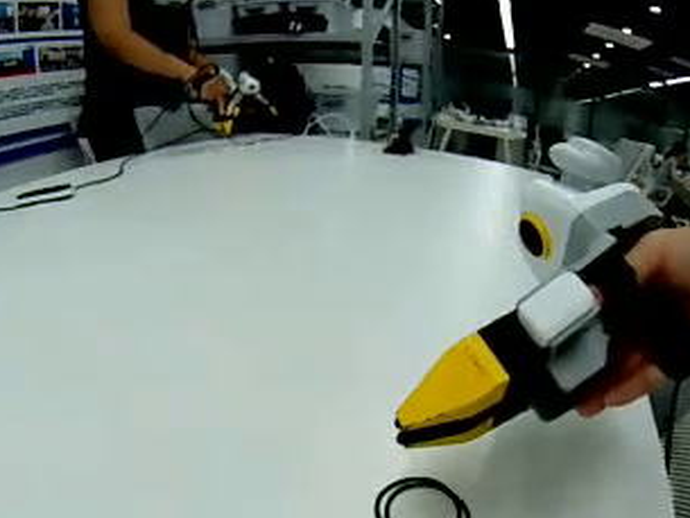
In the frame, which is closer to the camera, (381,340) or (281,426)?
(281,426)

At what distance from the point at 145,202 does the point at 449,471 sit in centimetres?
65.8

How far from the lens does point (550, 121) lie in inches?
244.76

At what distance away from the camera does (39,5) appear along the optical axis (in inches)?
71.74

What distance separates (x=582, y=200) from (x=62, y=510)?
302mm

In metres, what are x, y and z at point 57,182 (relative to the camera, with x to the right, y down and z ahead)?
(-0.642, -0.209, 0.957)

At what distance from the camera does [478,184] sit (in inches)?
42.78

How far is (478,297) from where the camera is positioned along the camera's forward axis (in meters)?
0.461

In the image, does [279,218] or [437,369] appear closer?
[437,369]

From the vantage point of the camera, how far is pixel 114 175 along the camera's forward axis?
0.960m

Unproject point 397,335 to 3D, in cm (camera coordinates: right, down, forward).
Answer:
(4.1, 5.9, 37.0)

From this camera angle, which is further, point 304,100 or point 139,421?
point 304,100

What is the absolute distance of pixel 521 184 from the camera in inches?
47.06

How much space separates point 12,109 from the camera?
6.036 ft

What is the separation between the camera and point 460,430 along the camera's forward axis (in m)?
0.204

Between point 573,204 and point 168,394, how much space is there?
0.847ft

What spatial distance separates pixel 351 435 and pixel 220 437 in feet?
0.242

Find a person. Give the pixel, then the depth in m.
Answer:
(141,28), 1.264 m
